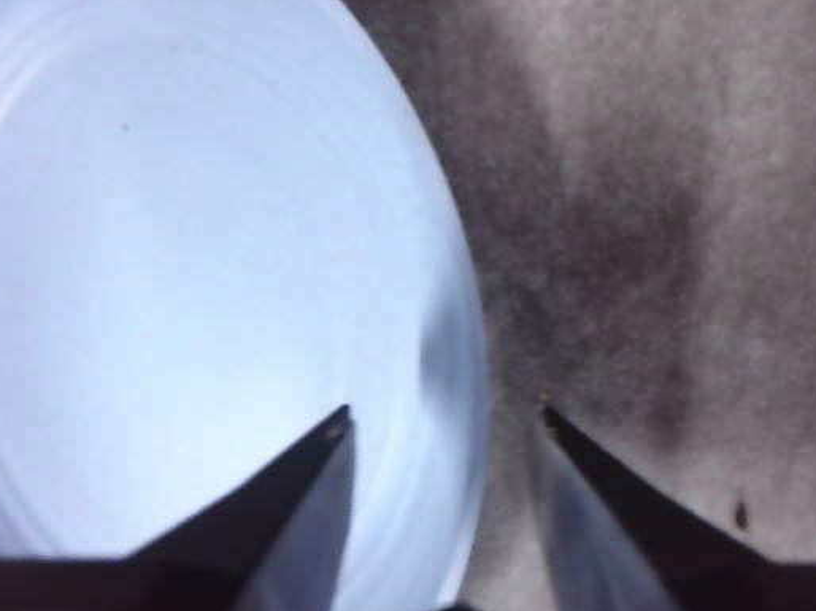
Q: lateral offset of the plate at column 164, row 224 from the end effector's fingertips.
Answer: Left: 0.065 metres
Figure out if the end effector must move up or down in its own image frame to point at the plate at column 164, row 224.
Answer: Up
